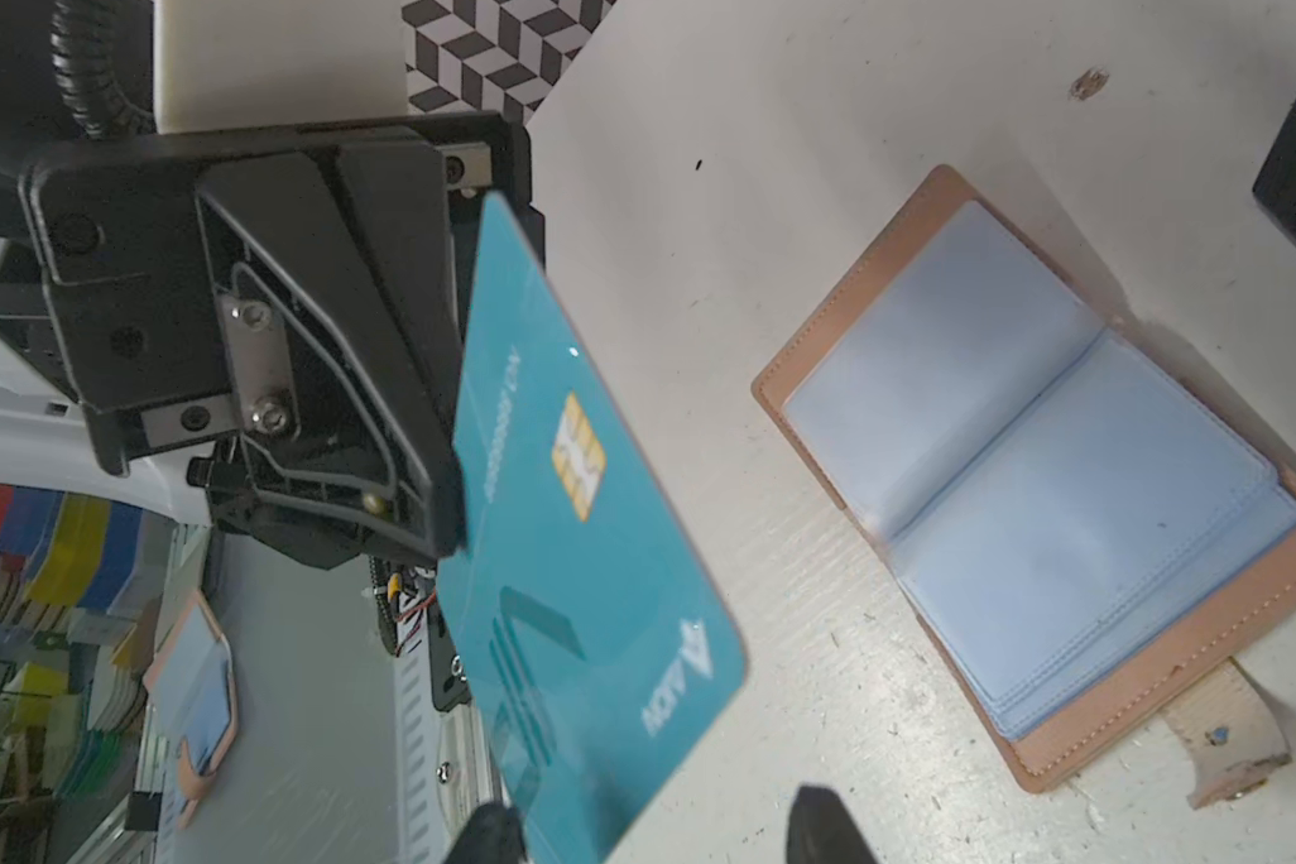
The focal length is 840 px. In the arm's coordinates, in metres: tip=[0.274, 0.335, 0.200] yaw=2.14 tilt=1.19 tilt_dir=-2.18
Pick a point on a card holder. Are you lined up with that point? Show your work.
Card holder: at (1057, 480)
Where the gripper would land if it went straight down: (597, 844)
Error right in the image ≈ 0.015 m
Error up in the image ≈ 0.099 m
Image right, in the arm's axes = (cos(yaw), sin(yaw)) = (cos(2.14), sin(2.14)) = (-0.539, 0.842)
Image up, in the arm's axes = (-sin(yaw), cos(yaw)) = (-0.842, -0.539)
Move = error right · image right + error up · image up = 0.015 · (-0.539, 0.842) + 0.099 · (-0.842, -0.539) = (-0.091, -0.041) m
Goal = tip + move = (0.274, 0.335) + (-0.091, -0.041) = (0.183, 0.294) m
Length of the move = √((-0.091)² + (-0.041)²) = 0.100 m
Lined up (within 0.02 m)? 0.100 ≥ 0.02, so no
